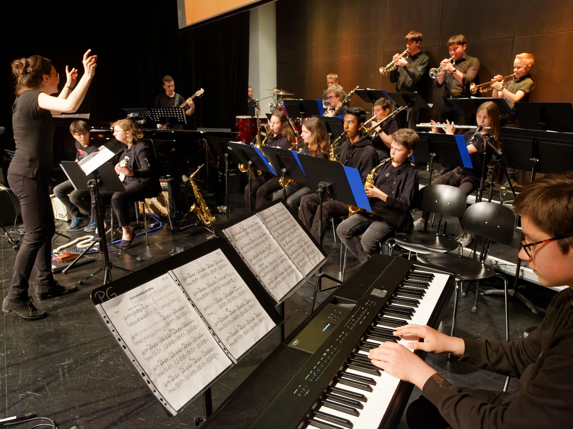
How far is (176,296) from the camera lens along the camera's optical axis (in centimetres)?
112

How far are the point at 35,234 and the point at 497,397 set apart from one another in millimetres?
3111

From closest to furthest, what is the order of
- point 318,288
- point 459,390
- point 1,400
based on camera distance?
1. point 459,390
2. point 1,400
3. point 318,288

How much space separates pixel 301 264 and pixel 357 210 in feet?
7.01

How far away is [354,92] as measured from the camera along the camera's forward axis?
6289 millimetres

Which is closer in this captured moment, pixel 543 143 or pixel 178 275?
pixel 178 275

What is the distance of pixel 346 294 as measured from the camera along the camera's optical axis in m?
1.58

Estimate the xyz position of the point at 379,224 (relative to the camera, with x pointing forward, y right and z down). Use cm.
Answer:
(329, 80, 9)

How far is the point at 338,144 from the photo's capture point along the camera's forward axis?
505 cm

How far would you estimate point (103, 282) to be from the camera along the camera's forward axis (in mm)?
3599

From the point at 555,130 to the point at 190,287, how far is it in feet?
15.1

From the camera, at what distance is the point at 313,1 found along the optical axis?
8.52 meters

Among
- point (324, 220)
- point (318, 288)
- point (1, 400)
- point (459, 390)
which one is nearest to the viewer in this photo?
point (459, 390)

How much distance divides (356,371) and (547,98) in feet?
18.9

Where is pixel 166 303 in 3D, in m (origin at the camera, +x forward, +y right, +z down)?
(1.09, -0.34, 0.25)

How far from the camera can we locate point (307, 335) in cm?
132

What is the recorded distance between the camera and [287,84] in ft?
31.8

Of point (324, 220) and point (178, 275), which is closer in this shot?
point (178, 275)

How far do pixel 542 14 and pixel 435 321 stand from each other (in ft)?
18.2

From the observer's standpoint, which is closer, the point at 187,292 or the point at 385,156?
the point at 187,292

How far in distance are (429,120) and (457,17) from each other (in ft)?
5.33

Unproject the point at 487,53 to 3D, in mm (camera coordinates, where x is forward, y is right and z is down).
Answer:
(5752, 3035, -2432)

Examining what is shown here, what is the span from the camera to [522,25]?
532 centimetres
